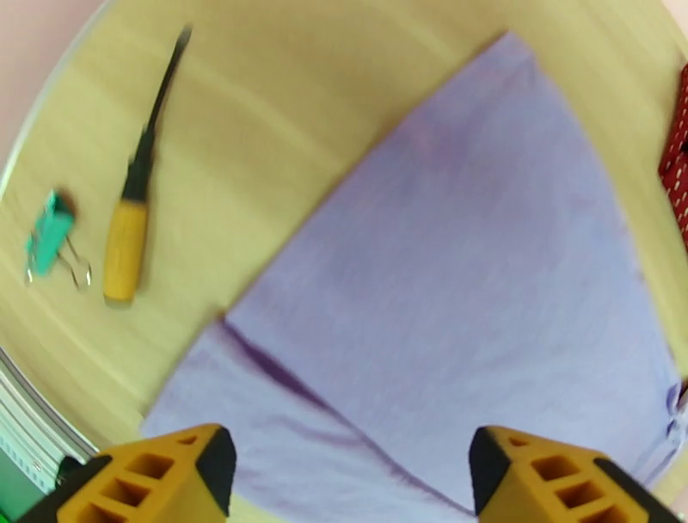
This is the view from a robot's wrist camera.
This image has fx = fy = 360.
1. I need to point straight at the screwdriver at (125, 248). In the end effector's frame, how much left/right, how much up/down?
Left: 117mm, up: 21mm
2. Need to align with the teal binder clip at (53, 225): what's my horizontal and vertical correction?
Left: 177mm, up: 36mm
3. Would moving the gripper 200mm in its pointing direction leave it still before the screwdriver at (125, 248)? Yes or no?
No
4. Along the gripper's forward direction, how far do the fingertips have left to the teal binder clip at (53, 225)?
93mm
